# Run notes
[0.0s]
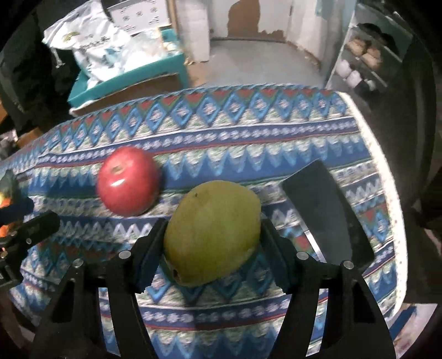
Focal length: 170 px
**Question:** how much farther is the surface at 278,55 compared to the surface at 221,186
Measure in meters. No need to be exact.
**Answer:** 0.91 m.

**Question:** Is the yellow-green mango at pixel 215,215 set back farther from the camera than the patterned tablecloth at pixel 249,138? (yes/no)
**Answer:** No.

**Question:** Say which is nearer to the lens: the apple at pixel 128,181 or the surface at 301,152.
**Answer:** The apple at pixel 128,181.

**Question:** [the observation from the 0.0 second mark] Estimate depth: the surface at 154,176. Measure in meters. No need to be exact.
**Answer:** 0.16 m.

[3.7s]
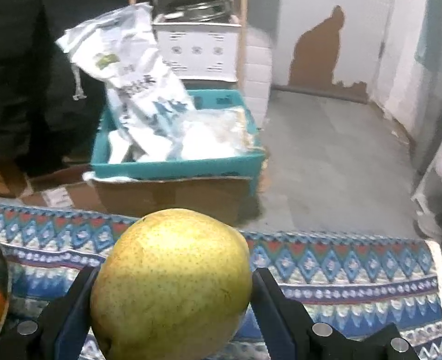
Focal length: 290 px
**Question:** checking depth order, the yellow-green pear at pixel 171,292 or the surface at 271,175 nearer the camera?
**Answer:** The yellow-green pear at pixel 171,292.

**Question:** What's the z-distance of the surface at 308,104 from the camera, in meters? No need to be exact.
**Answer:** 1.55 m.

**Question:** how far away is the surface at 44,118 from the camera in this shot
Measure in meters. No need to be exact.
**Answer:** 0.64 m.

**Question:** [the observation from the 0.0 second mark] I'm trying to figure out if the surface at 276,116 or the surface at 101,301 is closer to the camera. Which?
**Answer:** The surface at 101,301.

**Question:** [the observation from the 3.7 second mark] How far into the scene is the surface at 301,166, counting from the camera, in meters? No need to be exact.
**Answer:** 1.14 m.

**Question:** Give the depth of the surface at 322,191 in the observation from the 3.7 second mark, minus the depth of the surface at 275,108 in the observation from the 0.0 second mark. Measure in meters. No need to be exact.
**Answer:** 0.83 m.

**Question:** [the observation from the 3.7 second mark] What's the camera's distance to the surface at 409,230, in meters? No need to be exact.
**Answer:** 0.94 m.

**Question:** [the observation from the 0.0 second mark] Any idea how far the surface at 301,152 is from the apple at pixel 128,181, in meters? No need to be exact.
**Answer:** 0.20 m.

